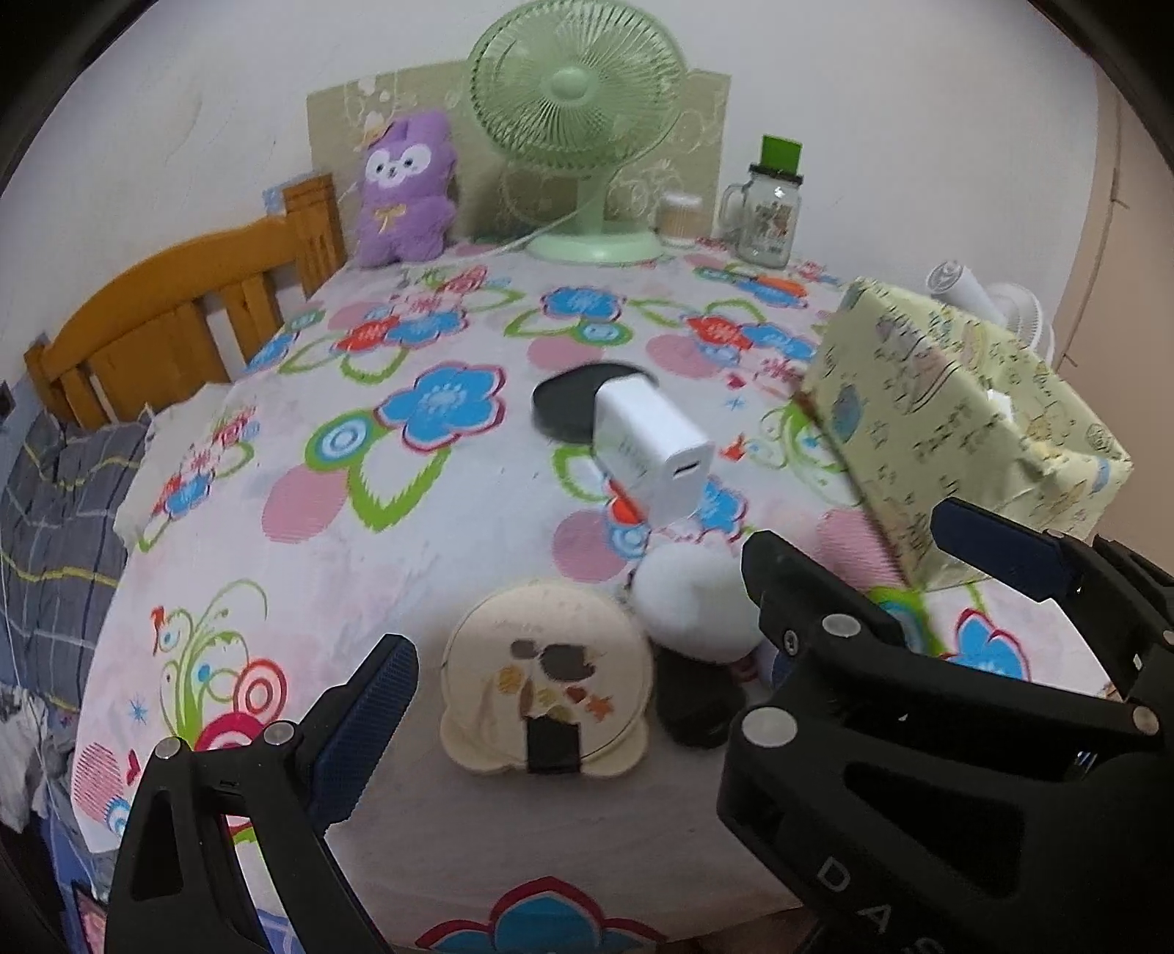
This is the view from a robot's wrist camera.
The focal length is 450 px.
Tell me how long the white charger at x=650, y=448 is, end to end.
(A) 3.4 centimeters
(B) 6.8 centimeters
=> B
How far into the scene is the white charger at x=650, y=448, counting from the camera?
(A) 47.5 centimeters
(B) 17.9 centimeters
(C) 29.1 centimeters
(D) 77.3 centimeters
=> B
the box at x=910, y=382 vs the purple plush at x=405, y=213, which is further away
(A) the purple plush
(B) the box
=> A
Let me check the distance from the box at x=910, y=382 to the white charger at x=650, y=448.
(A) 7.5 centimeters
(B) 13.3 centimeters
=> B
